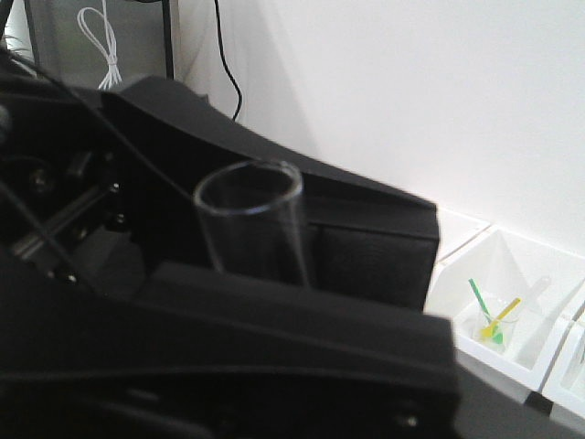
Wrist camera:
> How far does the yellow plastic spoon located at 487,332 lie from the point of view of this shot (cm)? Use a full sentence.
In camera coordinates, the yellow plastic spoon located at 487,332 has a depth of 60.2 centimeters.
